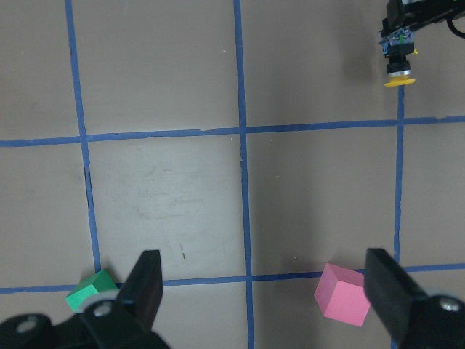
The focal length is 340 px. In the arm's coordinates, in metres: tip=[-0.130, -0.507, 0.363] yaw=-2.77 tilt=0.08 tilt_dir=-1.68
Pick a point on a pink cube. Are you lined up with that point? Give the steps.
Pink cube: at (343, 302)
Spot straight below the gripper: (242, 167)
Gap right in the image ≈ 0.141 m
Gap up in the image ≈ -0.192 m
Image right, in the arm's axes = (cos(yaw), sin(yaw)) = (cos(-2.77), sin(-2.77)) = (-0.932, -0.363)
Image up, in the arm's axes = (-sin(yaw), cos(yaw)) = (0.363, -0.932)
Move = gap right · image right + gap up · image up = 0.141 · (-0.932, -0.363) + (-0.192) · (0.363, -0.932) = (-0.201, 0.128) m
Goal = tip + move = (-0.130, -0.507) + (-0.201, 0.128) = (-0.331, -0.379) m
Distance to move = √((-0.201)² + 0.128²) = 0.238 m
Lined up (within 0.02 m)? 0.238 ≥ 0.02, so no
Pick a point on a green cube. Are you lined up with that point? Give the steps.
Green cube: at (99, 283)
Spot straight below the gripper: (242, 167)
Gap right in the image ≈ -0.218 m
Gap up in the image ≈ -0.165 m
Image right, in the arm's axes = (cos(yaw), sin(yaw)) = (cos(-2.77), sin(-2.77)) = (-0.932, -0.363)
Image up, in the arm's axes = (-sin(yaw), cos(yaw)) = (0.363, -0.932)
Move = gap right · image right + gap up · image up = -0.218 · (-0.932, -0.363) + (-0.165) · (0.363, -0.932) = (0.143, 0.233) m
Goal = tip + move = (-0.130, -0.507) + (0.143, 0.233) = (0.013, -0.274) m
Distance to move = √(0.143² + 0.233²) = 0.273 m
Lined up (within 0.02 m)? 0.273 ≥ 0.02, so no
